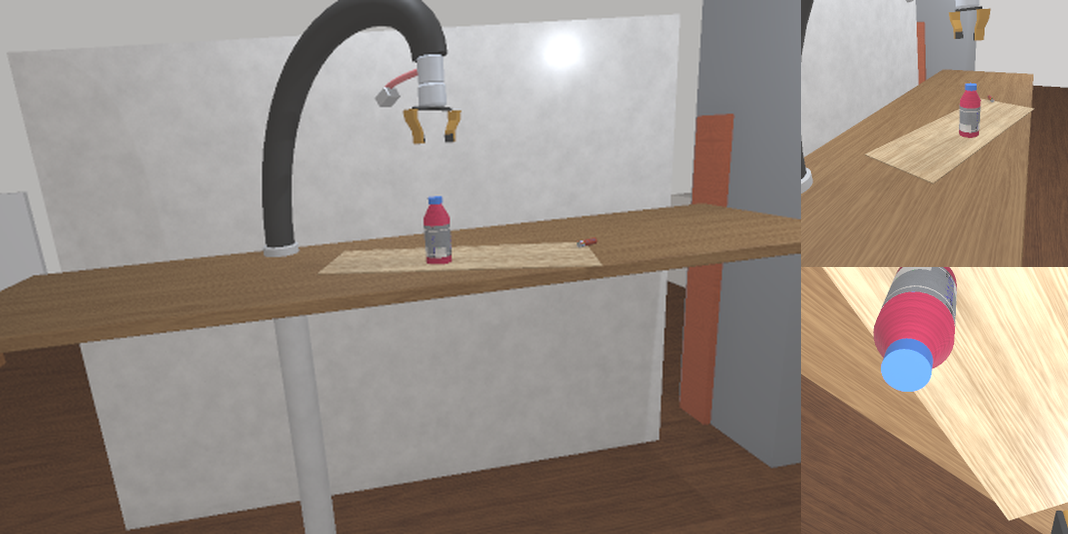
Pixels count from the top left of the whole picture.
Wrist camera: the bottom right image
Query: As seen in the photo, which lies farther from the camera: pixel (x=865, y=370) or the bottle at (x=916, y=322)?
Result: pixel (x=865, y=370)
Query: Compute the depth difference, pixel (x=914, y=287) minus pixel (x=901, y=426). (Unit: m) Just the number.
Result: -0.179
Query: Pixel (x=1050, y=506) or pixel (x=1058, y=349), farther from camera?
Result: pixel (x=1050, y=506)
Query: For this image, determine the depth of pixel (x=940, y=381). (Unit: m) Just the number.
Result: 0.409
